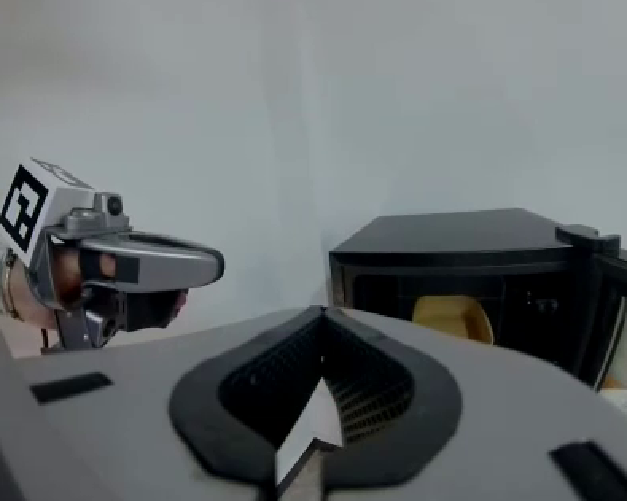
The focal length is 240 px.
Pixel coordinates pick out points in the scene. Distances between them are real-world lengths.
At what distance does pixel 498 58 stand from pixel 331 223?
2.201 ft

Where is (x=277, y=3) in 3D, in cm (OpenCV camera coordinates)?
(-14.7, -86.4, 57.8)

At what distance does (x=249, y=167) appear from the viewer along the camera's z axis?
2.120 ft

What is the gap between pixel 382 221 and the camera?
0.588 m

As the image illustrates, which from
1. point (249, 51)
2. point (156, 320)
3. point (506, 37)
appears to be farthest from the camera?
point (249, 51)

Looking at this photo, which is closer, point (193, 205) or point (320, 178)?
point (193, 205)

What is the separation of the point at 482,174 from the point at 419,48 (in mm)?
390

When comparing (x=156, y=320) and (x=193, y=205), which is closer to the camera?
(x=156, y=320)

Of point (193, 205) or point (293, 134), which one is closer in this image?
point (193, 205)

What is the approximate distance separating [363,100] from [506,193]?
1.537 ft

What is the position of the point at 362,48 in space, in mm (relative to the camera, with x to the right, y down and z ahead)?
(137, -579, 532)

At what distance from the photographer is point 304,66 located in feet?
2.025

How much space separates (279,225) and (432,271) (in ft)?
1.805

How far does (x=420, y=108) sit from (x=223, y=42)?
23.34 inches

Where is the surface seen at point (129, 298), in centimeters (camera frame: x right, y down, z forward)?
(-15.8, 4.7, 18.6)

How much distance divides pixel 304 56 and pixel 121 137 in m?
0.590

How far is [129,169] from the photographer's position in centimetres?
37.7

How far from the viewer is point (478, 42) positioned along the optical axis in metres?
0.396

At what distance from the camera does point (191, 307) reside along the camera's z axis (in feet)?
1.696

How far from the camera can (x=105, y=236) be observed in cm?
16.6

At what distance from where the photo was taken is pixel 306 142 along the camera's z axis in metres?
0.677

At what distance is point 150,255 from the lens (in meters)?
0.152

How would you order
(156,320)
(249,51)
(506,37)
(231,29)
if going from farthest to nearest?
1. (249,51)
2. (231,29)
3. (506,37)
4. (156,320)
